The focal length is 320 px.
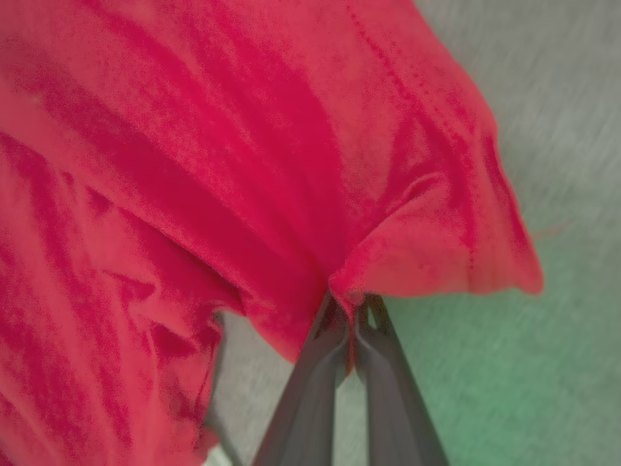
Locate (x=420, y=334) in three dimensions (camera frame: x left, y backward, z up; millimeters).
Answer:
(-34, -96, -31)

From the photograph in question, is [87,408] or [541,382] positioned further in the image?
[87,408]

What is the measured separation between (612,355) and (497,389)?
3.4 cm

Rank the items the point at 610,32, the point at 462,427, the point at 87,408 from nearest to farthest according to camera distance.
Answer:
the point at 610,32 < the point at 462,427 < the point at 87,408

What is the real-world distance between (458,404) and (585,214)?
68 millimetres

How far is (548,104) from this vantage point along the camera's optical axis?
80 millimetres

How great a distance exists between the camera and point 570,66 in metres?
0.08

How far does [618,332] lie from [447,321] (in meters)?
0.05

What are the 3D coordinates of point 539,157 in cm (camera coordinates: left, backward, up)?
(-6.3, -8.2, 2.1)

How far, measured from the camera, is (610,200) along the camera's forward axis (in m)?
0.08

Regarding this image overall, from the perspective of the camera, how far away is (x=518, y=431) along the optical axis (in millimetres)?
91

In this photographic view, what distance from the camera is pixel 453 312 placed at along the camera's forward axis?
0.09 m

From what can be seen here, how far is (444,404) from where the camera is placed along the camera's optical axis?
0.318 feet

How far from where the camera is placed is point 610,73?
0.248ft

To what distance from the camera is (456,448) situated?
97mm

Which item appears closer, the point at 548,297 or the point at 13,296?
the point at 548,297

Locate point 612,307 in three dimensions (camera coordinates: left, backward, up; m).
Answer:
(-0.086, -0.080, -0.021)

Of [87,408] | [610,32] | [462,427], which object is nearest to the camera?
[610,32]

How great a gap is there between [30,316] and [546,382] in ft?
0.66

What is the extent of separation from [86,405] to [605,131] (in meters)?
0.21

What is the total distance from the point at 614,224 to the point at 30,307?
220mm

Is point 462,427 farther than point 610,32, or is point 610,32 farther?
point 462,427

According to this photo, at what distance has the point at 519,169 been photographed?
8.3cm
